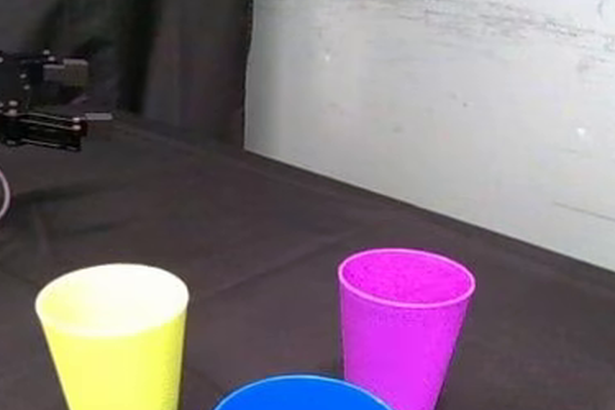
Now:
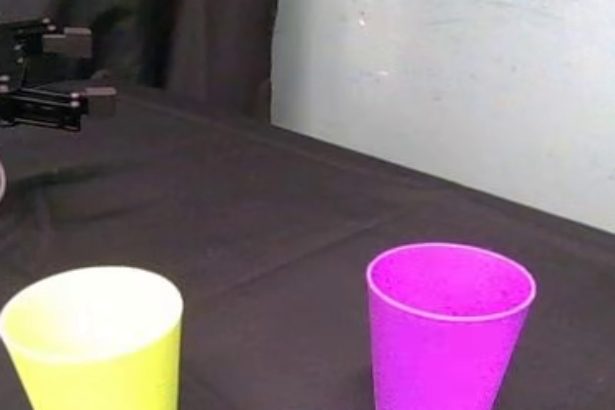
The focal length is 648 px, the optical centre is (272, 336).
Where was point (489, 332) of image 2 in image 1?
[440, 316]
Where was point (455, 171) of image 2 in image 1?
[413, 196]
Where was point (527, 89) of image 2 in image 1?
[477, 122]
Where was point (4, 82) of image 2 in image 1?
[13, 107]
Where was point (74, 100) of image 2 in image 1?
[76, 124]
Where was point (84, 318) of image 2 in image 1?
[101, 308]
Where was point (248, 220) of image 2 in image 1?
[227, 235]
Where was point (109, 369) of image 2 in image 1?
[132, 342]
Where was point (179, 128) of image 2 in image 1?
[159, 152]
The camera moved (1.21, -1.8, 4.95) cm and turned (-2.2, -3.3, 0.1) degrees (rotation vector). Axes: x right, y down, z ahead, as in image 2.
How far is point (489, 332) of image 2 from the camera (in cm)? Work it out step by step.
Match in image 1: (440, 316)
Lens distortion: small
With the camera's turn undone = (440, 316) rotated by (2.2, 3.3, -0.1) degrees = (481, 290)
Shift in y = 290 − 332 = -42 px
Pixels from centre = 290 − 336 = -46 px
Depth = (focal length × move down − pixels from centre × move ahead) / shift = (648 × (-1.8) − (-46) × 4.95) / (-42) = (-1166.4 − (-227.7)) / (-42) = -938.7 / (-42) = 22.4 cm
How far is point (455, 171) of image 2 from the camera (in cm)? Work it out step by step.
Match in image 1: (413, 196)
Lens distortion: small
With the camera's turn undone = (413, 196) rotated by (2.2, 3.3, -0.1) degrees = (454, 167)
Shift in y = 167 − 171 = -4 px, too small to triangulate
Depth ≈ 85.7 cm
